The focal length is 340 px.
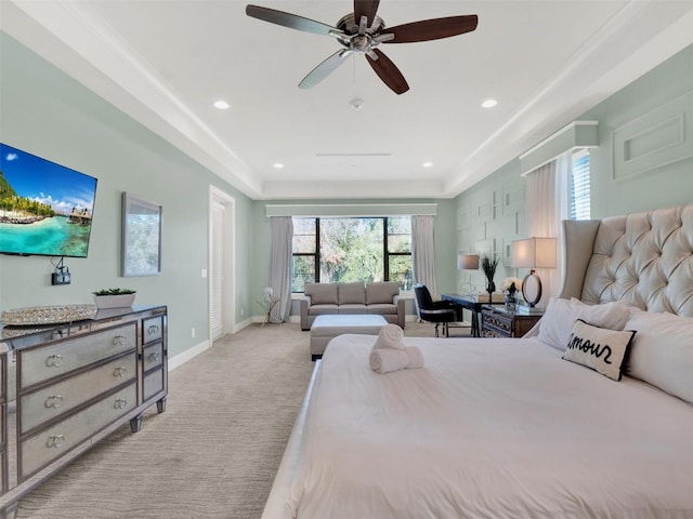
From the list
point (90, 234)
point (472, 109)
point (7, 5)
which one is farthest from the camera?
point (472, 109)

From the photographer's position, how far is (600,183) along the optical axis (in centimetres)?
281

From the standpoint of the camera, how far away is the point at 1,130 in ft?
6.34

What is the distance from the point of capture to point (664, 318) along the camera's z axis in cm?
165

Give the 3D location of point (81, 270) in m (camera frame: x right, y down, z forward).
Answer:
(-2.00, 0.09, 2.55)

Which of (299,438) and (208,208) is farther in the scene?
(208,208)

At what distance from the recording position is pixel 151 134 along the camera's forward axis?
341 cm

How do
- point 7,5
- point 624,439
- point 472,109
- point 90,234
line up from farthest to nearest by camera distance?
1. point 472,109
2. point 90,234
3. point 7,5
4. point 624,439

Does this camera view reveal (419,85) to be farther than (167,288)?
No

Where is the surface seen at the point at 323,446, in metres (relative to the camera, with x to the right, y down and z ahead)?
(-0.07, 0.57, 1.04)

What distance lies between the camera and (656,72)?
90.0 inches

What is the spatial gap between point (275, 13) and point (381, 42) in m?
0.60

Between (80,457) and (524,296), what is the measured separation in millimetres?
3848

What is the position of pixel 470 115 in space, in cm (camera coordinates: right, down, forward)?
(135, -157, 367)

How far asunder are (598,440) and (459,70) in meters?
2.79

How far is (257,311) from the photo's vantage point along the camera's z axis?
697cm

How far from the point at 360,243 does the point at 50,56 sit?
5570 millimetres

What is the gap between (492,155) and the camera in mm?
4359

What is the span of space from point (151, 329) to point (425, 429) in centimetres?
224

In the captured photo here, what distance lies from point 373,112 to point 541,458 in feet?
11.2

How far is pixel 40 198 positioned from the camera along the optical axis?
213 cm

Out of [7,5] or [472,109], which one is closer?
[7,5]

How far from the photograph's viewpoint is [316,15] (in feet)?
7.36
